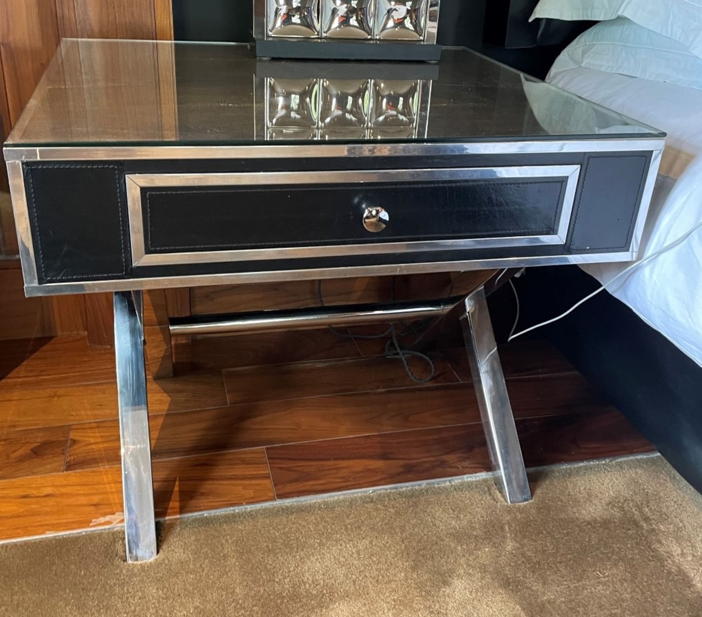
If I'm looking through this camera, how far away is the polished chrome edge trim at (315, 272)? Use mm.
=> Approximately 1144 millimetres
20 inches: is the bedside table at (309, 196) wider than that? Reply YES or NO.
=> YES
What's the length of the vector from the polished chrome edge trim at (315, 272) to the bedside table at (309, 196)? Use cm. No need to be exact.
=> Approximately 8 centimetres
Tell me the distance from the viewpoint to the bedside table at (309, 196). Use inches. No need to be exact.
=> Approximately 44 inches
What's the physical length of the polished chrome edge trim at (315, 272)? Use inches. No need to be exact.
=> Approximately 25 inches
